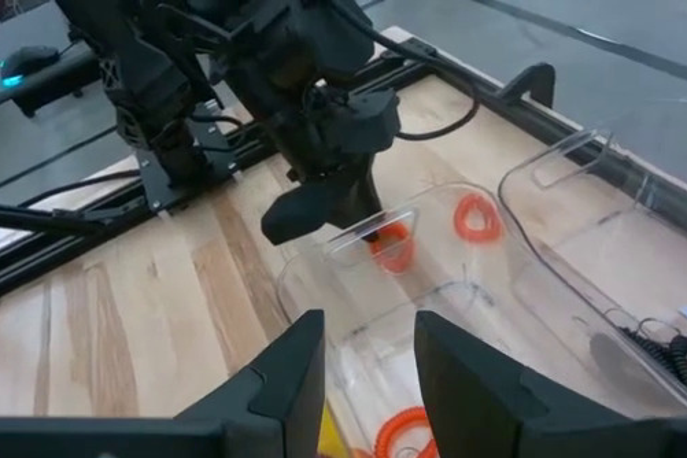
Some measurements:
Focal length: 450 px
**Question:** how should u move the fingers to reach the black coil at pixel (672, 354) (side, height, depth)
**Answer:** Head 0.223m to the right, 0.116m down and 0.161m forward.

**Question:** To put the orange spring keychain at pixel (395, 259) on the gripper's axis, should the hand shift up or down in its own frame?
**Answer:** For pointing at the orange spring keychain at pixel (395, 259), the required vertical shift in the tool frame is down.

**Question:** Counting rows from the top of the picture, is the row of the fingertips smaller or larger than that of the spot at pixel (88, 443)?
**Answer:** The row number is smaller for the fingertips.

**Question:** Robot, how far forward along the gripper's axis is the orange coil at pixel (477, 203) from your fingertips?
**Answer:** 0.341m forward.

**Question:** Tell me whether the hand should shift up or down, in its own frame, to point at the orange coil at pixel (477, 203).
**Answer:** In the tool frame, pointing straight at the orange coil at pixel (477, 203) requires the gripper to move down.

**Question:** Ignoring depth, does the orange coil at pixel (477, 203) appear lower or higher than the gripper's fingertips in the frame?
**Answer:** In the frame, the orange coil at pixel (477, 203) appears higher than the gripper's fingertips.

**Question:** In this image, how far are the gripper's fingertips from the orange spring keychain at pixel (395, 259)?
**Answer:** About 0.328m from the orange spring keychain at pixel (395, 259).

